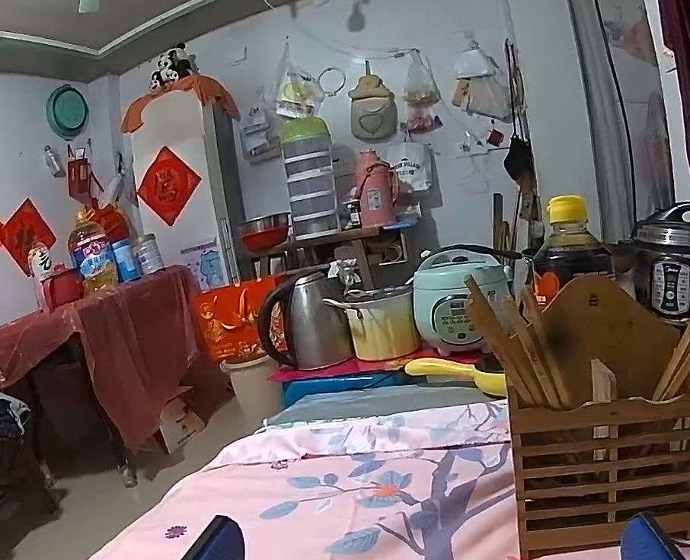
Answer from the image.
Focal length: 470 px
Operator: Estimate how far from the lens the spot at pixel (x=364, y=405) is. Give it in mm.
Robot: 777 millimeters
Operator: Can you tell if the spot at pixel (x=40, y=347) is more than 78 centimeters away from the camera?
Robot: yes
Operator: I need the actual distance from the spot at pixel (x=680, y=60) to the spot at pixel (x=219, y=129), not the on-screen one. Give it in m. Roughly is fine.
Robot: 2.22 meters
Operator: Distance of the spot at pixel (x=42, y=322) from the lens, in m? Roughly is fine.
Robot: 1.43 meters
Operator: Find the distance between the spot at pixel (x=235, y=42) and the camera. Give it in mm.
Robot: 2588 millimeters
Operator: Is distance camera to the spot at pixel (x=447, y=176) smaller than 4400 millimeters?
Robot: yes
